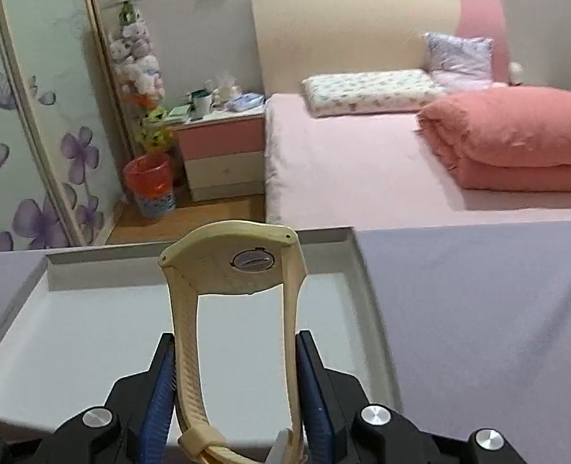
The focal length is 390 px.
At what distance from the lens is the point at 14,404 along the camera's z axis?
0.236m

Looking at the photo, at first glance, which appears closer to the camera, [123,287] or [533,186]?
[123,287]

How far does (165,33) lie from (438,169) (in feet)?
5.292

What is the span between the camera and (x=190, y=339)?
11.1 cm

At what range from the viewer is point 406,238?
39.0 centimetres

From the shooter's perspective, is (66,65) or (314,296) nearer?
(314,296)

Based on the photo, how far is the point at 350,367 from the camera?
264 mm

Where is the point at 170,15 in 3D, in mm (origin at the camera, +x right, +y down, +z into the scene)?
(-593, -1203, 1831)

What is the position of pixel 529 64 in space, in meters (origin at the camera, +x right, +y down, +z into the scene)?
(1.589, -1.055, 1.941)

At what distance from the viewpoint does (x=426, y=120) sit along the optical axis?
54.76 inches

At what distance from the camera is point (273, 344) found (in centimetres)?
28.8

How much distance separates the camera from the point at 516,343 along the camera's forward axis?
25.9 centimetres

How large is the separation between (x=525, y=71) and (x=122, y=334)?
8.581ft

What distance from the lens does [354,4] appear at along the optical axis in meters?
1.785

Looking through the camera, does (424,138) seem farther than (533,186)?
Yes

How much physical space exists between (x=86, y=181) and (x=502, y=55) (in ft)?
7.873

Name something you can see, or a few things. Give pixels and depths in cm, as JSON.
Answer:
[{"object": "cream watch", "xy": [232, 334], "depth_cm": 29.8}]

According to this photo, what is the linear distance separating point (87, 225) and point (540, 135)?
74.02 inches
